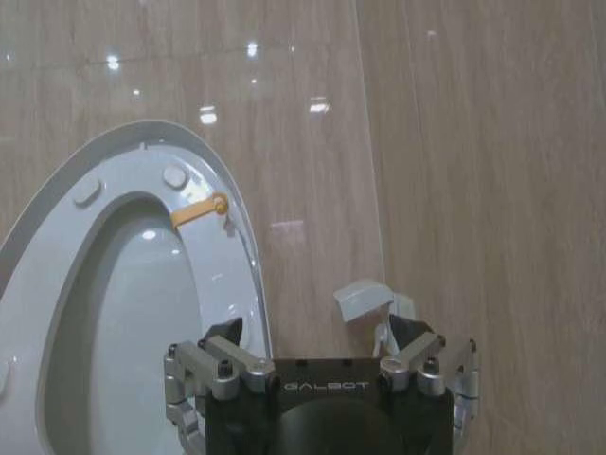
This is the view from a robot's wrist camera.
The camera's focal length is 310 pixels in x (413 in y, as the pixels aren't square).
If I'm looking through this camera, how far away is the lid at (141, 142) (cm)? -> Maybe 53.8 centimeters.
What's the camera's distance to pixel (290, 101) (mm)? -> 812 millimeters.
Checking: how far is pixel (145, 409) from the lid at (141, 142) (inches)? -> Approximately 13.0 inches.
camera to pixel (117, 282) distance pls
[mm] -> Somewhere near 488 millimeters.
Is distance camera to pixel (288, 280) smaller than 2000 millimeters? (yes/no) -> yes
